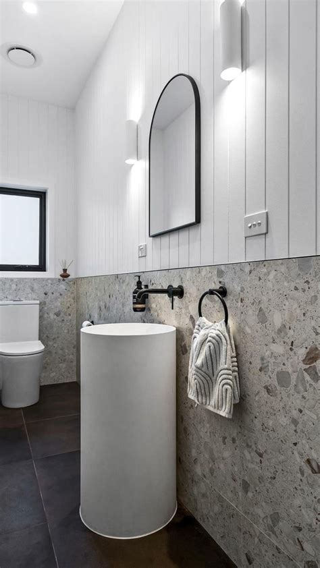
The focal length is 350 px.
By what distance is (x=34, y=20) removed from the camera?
2.39m

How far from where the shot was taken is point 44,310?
11.2 feet

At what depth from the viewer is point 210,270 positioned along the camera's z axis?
4.47ft

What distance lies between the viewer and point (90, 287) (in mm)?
3033

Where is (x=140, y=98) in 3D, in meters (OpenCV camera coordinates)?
(-0.11, -1.09, 2.03)

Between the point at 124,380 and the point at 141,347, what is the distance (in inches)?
5.5

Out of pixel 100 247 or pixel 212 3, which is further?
pixel 100 247

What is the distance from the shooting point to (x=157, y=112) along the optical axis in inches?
70.4

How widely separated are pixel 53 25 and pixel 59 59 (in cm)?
38

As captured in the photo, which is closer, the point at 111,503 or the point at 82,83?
the point at 111,503

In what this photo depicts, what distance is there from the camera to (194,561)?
1235mm

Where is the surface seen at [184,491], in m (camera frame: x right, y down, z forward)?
(0.11, 0.92, 1.54)

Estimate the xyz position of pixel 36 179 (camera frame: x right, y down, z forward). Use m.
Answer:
(-1.23, -1.03, 3.43)

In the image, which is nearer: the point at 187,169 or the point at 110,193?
the point at 187,169

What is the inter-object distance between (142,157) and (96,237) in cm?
102

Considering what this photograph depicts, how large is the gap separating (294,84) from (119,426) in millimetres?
1288

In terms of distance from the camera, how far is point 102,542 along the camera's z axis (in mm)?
1329

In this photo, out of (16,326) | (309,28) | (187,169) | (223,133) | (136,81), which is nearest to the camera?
(309,28)

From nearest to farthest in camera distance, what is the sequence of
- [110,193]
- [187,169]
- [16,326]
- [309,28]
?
[309,28]
[187,169]
[110,193]
[16,326]

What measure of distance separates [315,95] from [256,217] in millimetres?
361

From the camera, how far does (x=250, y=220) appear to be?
1.14 meters

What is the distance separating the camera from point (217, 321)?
1.32m

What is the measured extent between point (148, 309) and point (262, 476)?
1018 mm
